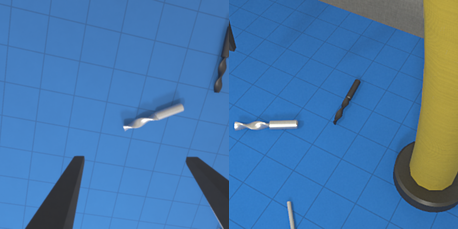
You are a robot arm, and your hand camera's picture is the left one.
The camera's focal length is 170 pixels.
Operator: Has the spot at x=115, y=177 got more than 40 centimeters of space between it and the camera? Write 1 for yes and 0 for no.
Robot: 0
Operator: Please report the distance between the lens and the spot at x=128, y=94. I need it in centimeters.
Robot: 22.8 centimeters
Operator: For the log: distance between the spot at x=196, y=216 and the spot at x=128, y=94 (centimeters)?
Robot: 22.7 centimeters
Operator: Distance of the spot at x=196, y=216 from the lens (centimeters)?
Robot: 28.0 centimeters
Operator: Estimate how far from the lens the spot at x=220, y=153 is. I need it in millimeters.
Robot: 260 millimeters
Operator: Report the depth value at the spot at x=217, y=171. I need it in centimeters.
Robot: 26.6 centimeters
